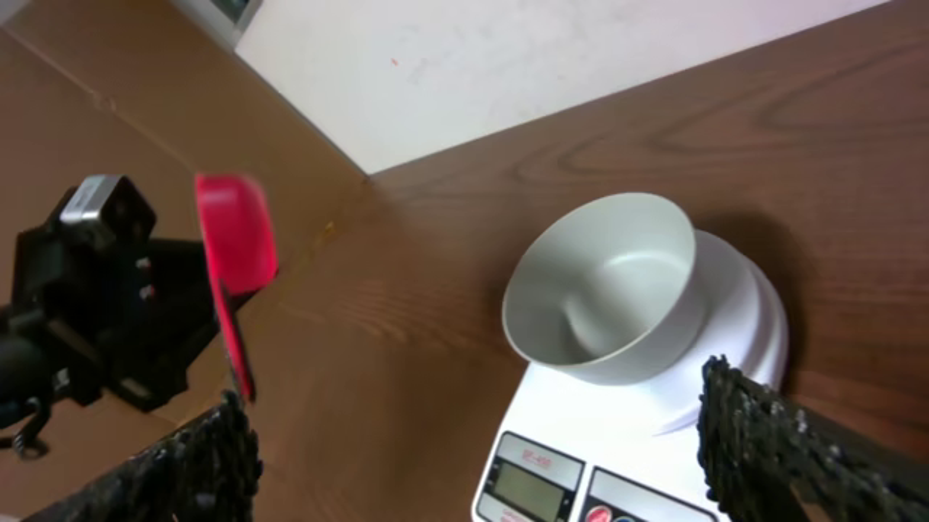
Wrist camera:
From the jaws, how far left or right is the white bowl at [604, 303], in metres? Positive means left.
-0.092
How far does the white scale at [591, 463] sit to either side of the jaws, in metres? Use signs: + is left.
-0.073
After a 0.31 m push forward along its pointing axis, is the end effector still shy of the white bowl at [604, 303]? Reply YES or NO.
NO.
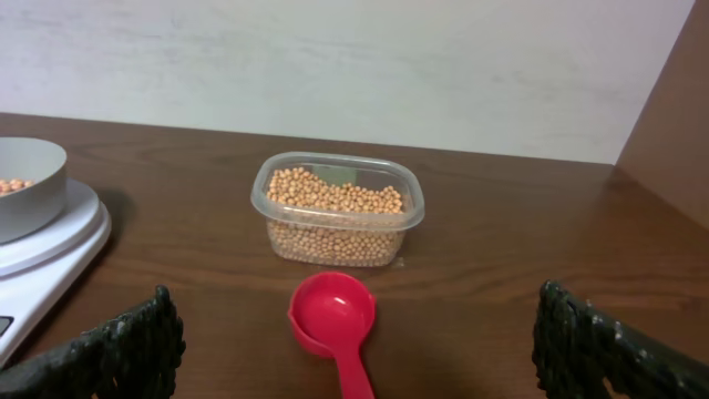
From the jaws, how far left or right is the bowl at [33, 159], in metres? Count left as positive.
+0.292
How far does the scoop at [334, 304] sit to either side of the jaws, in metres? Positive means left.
+0.015
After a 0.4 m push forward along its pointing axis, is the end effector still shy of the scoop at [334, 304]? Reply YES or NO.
NO.
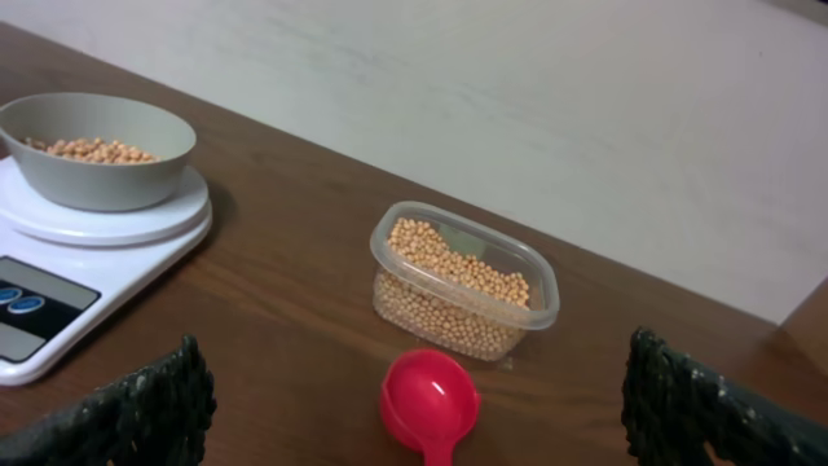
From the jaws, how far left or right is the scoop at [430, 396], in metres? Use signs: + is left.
-0.013
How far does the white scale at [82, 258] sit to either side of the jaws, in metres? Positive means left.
+0.223
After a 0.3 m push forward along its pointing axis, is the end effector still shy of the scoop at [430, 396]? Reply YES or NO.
NO.
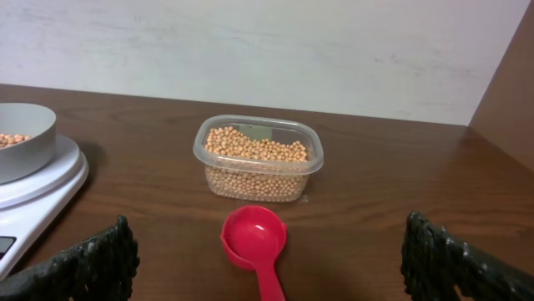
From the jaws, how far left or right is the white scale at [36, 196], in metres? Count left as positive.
+0.246
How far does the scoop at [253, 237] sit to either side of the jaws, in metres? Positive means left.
+0.013
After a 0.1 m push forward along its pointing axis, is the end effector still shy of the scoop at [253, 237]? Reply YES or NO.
YES.
